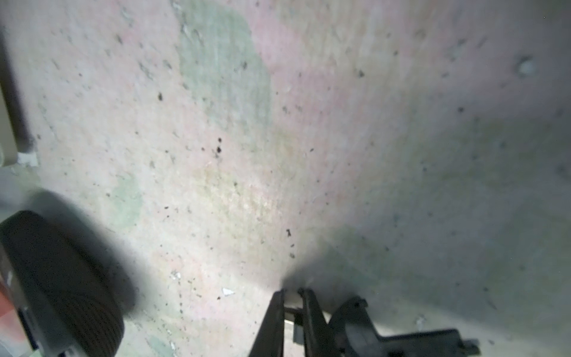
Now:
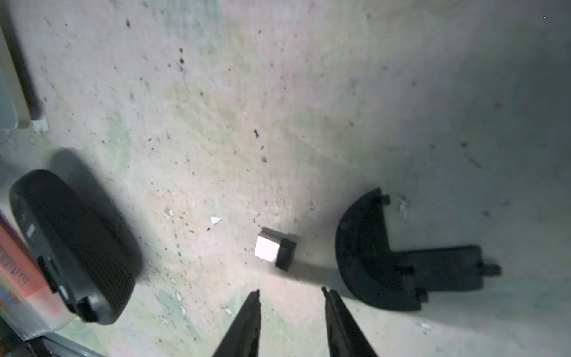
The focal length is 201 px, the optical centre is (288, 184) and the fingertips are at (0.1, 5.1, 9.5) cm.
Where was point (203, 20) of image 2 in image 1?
[251, 121]
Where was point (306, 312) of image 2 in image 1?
out of view
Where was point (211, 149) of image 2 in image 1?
[236, 233]
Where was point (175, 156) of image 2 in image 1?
[194, 229]
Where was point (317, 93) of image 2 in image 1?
[360, 216]
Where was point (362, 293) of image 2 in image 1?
out of view
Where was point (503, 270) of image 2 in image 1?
out of view
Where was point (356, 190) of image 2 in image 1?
[378, 300]
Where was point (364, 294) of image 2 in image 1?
out of view
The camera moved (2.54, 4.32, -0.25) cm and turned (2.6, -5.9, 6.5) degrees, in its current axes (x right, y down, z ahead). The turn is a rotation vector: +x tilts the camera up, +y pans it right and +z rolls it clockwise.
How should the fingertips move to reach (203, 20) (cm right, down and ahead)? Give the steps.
Match in image 1: (251, 121)
Lens distortion: small
With the camera's turn undone = (251, 121) rotated by (-2.6, 5.9, -6.5) degrees = (266, 135)
Shift in y = 135 − 20 = 115 px
Pixels from centre = 135 − 184 = -49 px
Depth = (focal length × move down − pixels from centre × move ahead) / shift = (201 × 4.32 − (-49) × (-0.25)) / 115 = (868.32 − 12.25) / 115 = 856.07 / 115 = 7.4 cm
Right of the camera ≈ -3.1 cm
Down from the camera ≈ -5.7 cm
Offset = (right, down, depth) − fingertips = (-3.1, -5.7, 7.4) − (0.1, 5.1, 9.5) = (-3.2, -10.8, -2.1) cm
Would the fingertips close on that exact spot? no
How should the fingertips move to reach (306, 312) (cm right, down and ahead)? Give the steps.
Match in image 1: out of view, so can't triangulate
Estimated depth ≈ 11.1 cm
Right of the camera ≈ 1.0 cm
Down from the camera ≈ 6.6 cm
Offset = (right, down, depth) − fingertips = (1.0, 6.6, 11.1) − (0.1, 5.1, 9.5) = (0.9, 1.5, 1.6) cm
Would the fingertips close on that exact spot? no
